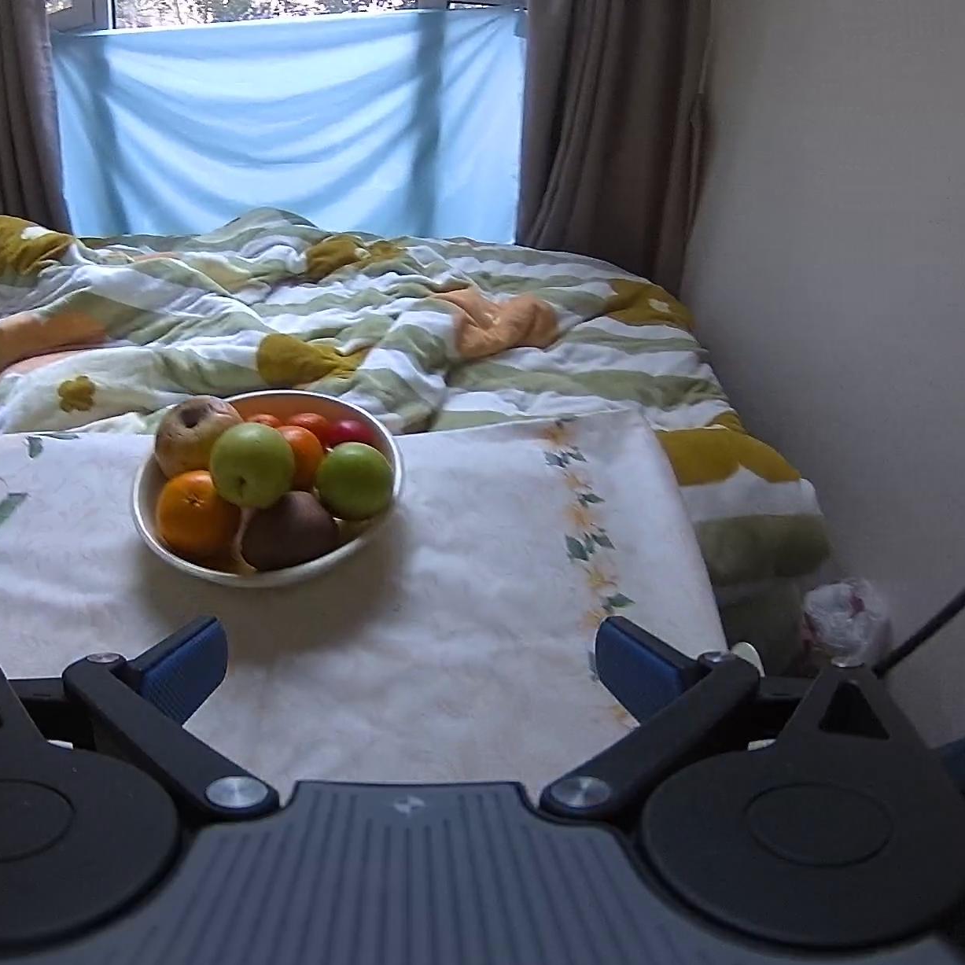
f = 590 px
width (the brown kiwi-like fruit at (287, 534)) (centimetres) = 4.1
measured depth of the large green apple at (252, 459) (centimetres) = 34.6
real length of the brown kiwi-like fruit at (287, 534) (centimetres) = 6.2
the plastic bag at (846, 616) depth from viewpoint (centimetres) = 64.5
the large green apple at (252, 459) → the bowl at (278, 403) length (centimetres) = 14.4
